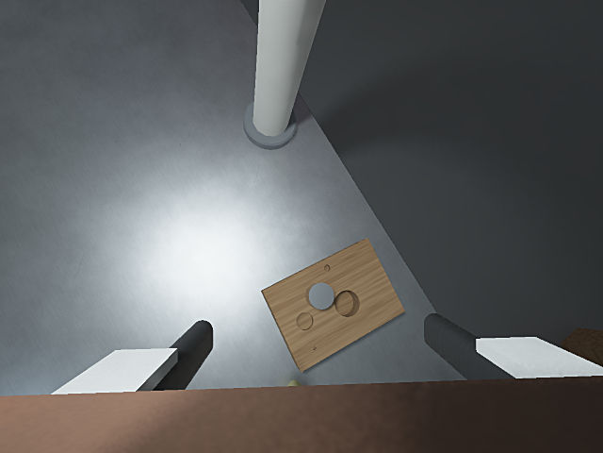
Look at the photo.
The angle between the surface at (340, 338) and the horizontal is 0°.
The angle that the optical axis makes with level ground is 75°.
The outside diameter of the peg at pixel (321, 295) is 0.04 m.
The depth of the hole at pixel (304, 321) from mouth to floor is 0.01 m.
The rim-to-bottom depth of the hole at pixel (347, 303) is 0.03 m.
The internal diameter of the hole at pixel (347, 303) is 0.04 m.
